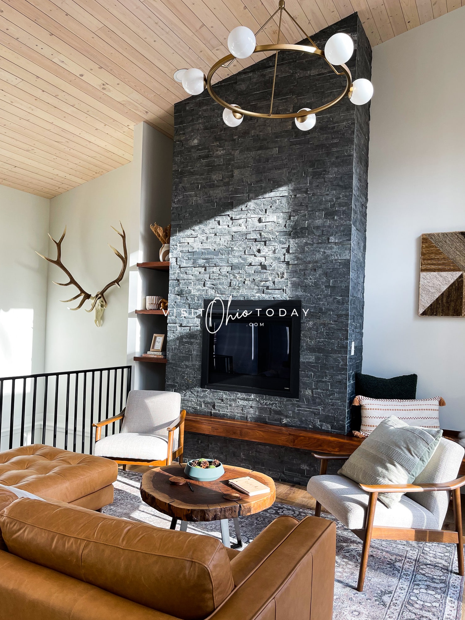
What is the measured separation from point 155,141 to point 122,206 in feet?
3.69

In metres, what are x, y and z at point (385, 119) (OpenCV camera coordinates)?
(1.41, -1.75, 4.43)

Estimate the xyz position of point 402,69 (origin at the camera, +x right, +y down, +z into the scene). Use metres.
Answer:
(1.54, -2.18, 4.36)

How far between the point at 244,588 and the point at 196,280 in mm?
3522

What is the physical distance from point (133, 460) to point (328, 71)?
3.51 metres

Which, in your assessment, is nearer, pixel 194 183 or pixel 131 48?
pixel 131 48

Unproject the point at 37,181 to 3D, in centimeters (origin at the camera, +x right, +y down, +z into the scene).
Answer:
(-248, -163, 610)

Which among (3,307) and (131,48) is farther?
(3,307)

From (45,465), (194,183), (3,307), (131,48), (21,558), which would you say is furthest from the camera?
(3,307)

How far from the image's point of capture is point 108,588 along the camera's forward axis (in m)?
1.22

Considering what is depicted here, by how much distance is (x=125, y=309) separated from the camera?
5.97 meters

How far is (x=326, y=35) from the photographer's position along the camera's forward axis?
4082 mm

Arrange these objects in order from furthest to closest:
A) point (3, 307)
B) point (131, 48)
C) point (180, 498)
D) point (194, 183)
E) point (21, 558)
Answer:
point (3, 307) > point (194, 183) > point (131, 48) > point (180, 498) > point (21, 558)

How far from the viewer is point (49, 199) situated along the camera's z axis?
6728 millimetres

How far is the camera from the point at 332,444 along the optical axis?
3795 millimetres

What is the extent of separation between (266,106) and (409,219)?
1623 millimetres

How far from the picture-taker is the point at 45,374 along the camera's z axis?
3.88 meters

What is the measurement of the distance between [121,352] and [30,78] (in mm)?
3116

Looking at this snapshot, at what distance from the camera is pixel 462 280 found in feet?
13.2

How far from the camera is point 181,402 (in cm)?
465

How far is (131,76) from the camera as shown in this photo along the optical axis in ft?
14.1

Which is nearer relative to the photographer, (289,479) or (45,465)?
(45,465)

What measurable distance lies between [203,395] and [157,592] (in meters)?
3.36
